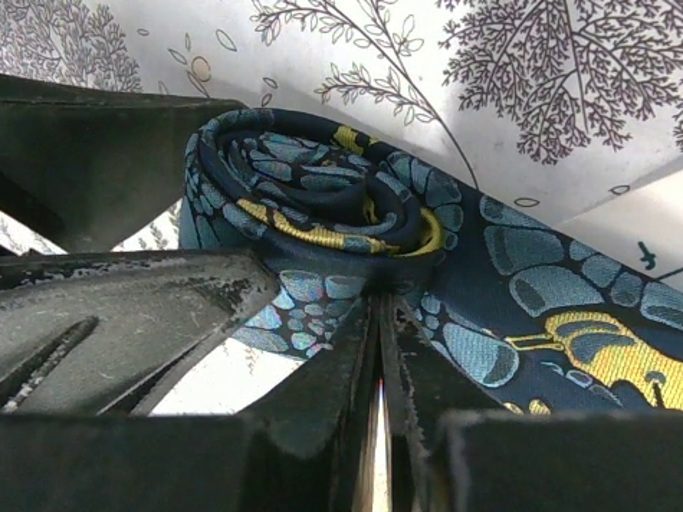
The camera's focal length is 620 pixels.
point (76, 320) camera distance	12.8 centimetres
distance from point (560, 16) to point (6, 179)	14.9 centimetres
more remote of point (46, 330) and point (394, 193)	Point (394, 193)
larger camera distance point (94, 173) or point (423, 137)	Point (94, 173)
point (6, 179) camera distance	17.5 centimetres
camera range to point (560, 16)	12.1 centimetres
